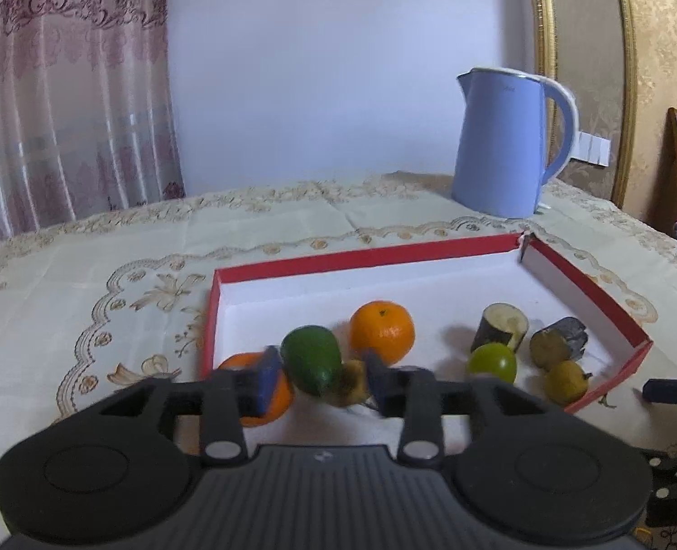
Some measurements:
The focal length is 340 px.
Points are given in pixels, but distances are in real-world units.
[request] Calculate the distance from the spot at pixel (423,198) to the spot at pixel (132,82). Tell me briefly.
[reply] It's about 102.7 cm.
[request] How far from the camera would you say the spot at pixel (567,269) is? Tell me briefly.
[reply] 27.5 cm, roughly.
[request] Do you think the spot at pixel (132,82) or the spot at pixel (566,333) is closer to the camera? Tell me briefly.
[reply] Looks like the spot at pixel (566,333).
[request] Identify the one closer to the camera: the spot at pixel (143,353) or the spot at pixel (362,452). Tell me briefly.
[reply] The spot at pixel (362,452) is closest.
